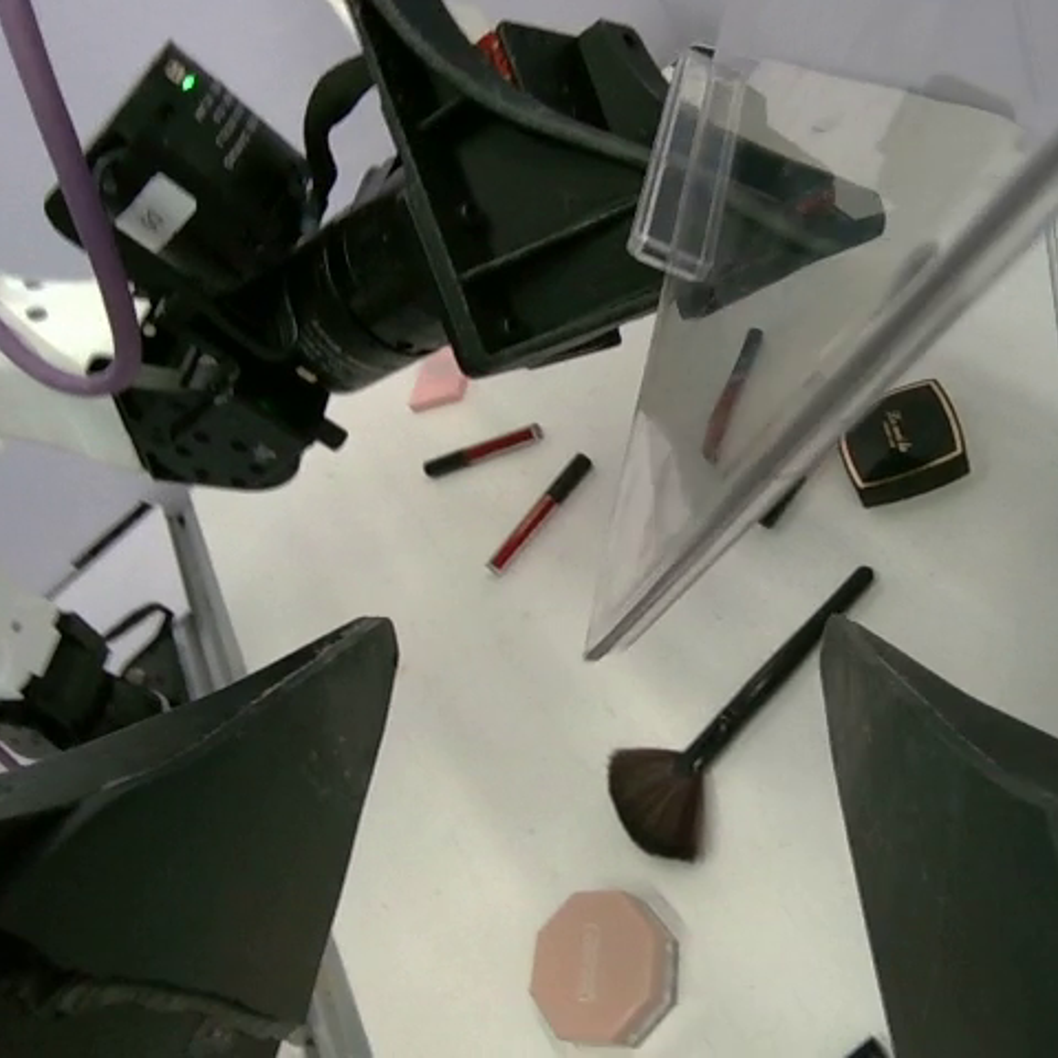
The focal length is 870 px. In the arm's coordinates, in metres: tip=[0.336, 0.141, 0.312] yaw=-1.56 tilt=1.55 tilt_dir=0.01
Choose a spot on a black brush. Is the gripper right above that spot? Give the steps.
Black brush: pixel (655, 783)
Where the gripper would land: (909, 975)
Gap right in the picture ≈ -0.112 m
Gap up in the picture ≈ 0.100 m
Picture right, in the arm's axes = (cos(yaw), sin(yaw)) = (cos(-1.56), sin(-1.56)) = (0.011, -1.000)
Picture up, in the arm's axes = (-sin(yaw), cos(yaw)) = (1.000, 0.011)
Move = gap right * picture right + gap up * picture up = -0.112 * (0.011, -1.000) + 0.100 * (1.000, 0.011) = (0.099, 0.113) m
New position = tip + move = (0.336, 0.141) + (0.099, 0.113) = (0.435, 0.254) m
Distance to move = sqrt(0.099^2 + 0.113^2) = 0.150 m
Lined up (within 0.02 m)? 0.150 >= 0.02, so no
